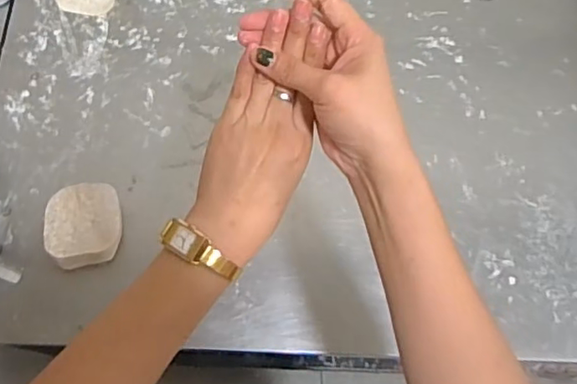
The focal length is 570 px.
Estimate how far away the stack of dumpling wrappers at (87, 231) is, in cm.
61.1
